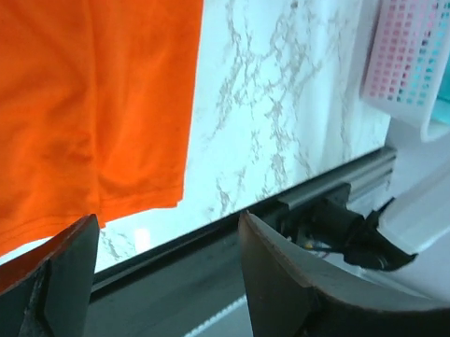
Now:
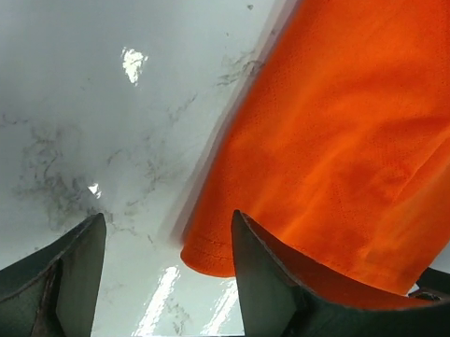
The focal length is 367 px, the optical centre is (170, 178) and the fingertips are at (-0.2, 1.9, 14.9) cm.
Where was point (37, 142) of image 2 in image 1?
out of view
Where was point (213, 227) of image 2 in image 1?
out of view
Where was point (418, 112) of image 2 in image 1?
[62, 95]
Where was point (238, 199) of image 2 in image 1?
out of view
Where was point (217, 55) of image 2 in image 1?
out of view
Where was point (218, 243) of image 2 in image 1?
out of view
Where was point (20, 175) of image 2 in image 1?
out of view
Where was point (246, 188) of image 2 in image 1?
out of view
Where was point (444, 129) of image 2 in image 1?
[85, 99]
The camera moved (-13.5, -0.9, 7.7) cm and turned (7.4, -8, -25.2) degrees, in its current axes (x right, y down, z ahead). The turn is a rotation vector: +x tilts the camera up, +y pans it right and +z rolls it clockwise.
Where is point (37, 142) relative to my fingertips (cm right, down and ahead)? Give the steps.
In image 1: out of view, so can't triangulate
Depth ≈ 13.0 cm
Right of the camera = (x − centre x) × depth / focal length = (37 − 170) × 13.0 / 367 = -4.7 cm
Down from the camera = (y − centre y) × depth / focal length = (142 − 178) × 13.0 / 367 = -1.3 cm
From the fingertips = (right, down, depth) − fingertips = (-4.7, -1.3, 13.0) − (-0.2, 1.9, 14.9) = (-4.5, -3.2, -1.9) cm
Would closing now pinch that exact spot? no
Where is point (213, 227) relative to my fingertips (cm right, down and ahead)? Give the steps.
In image 1: out of view, so can't triangulate
Depth ≈ 16.5 cm
Right of the camera = (x − centre x) × depth / focal length = (213 − 170) × 16.5 / 367 = 1.9 cm
Down from the camera = (y − centre y) × depth / focal length = (227 − 178) × 16.5 / 367 = 2.2 cm
From the fingertips = (right, down, depth) − fingertips = (1.9, 2.2, 16.5) − (-0.2, 1.9, 14.9) = (2.1, 0.3, 1.6) cm
Would closing now pinch that exact spot? maybe
